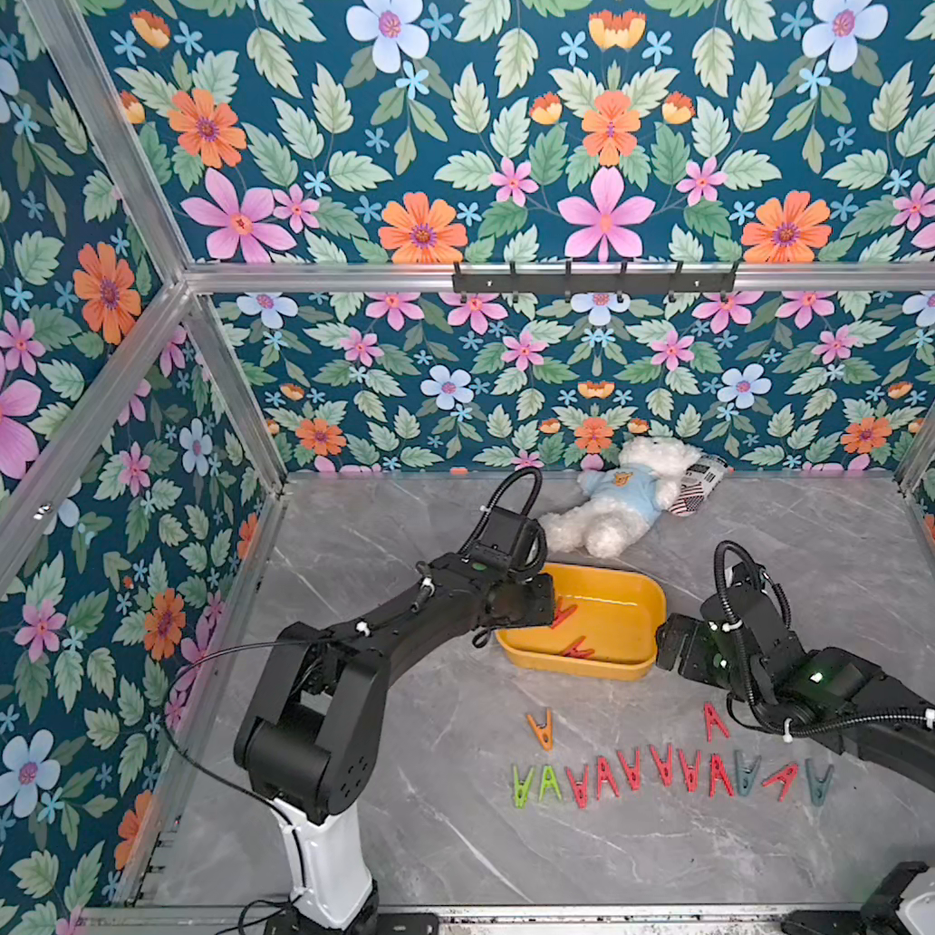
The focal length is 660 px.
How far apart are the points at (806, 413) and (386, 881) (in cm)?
97.2
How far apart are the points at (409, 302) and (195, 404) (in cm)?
37.0
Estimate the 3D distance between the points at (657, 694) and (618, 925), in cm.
29.8
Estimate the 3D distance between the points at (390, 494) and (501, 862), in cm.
67.5
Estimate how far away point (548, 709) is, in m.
0.930
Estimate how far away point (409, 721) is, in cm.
94.5
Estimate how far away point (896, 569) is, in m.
1.092
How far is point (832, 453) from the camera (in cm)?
122.8
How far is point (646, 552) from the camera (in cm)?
111.5
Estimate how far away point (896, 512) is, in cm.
117.7
